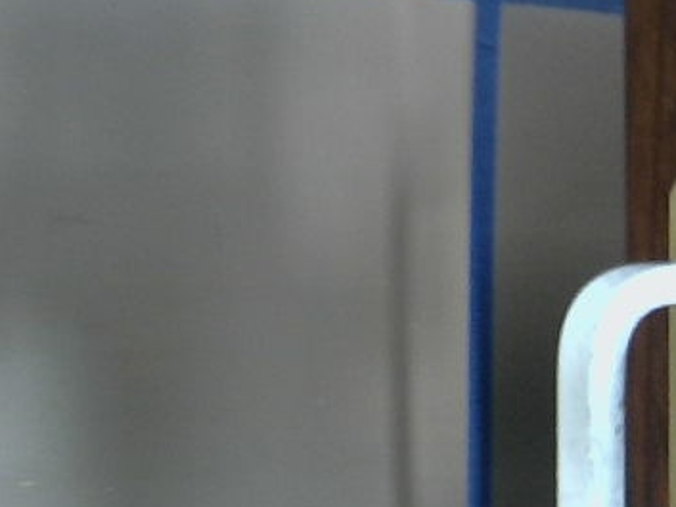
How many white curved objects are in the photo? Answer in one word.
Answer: One
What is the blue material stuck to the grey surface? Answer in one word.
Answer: Tape
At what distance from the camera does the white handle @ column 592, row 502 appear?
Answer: 18.9 centimetres
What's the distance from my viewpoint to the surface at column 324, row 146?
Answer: 30.9 centimetres
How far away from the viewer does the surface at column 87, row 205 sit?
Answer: 28.3 centimetres
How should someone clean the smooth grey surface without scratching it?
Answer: Wipe it gently with a soft cloth.
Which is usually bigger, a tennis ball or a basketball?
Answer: A basketball is bigger than a tennis ball.
